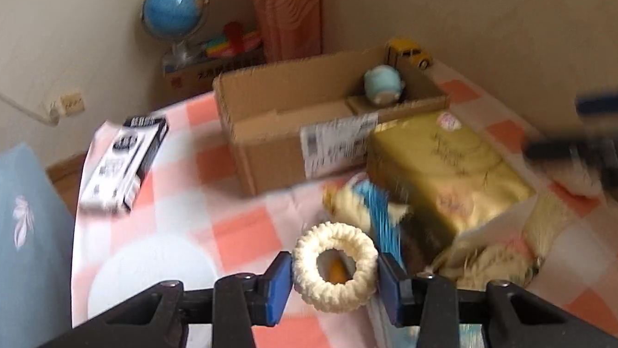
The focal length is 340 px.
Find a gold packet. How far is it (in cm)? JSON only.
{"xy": [446, 173], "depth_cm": 26.4}
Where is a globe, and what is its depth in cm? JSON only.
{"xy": [174, 7], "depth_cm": 84.9}
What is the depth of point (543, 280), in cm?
25.3
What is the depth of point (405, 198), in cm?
27.8
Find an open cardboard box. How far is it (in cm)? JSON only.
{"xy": [267, 118], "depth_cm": 41.3}
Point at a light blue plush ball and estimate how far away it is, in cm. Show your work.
Pixel: (383, 84)
Endpoints: (365, 95), (401, 77)
Size in pixels = √((401 - 365)² + (95 - 77)²) = 40 px
True size ≈ 5.0 cm
Depth = focal length · true size / size in pixels = 340 · 5.0 / 40 = 42.5 cm
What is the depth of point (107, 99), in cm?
107.0
